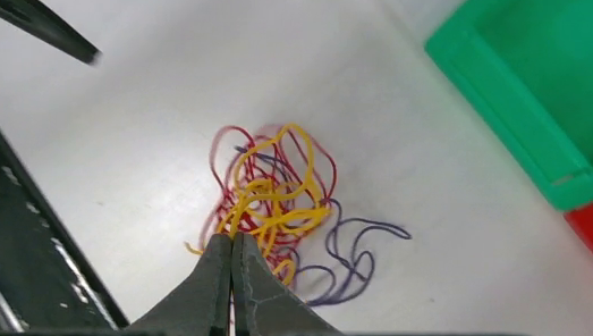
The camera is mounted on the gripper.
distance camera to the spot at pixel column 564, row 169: 272mm
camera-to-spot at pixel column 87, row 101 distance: 347mm
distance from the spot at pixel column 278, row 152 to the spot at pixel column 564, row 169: 161mm
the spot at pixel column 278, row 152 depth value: 328mm
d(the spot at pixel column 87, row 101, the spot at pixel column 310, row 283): 206mm
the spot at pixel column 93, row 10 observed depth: 353mm
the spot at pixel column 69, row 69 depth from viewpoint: 351mm
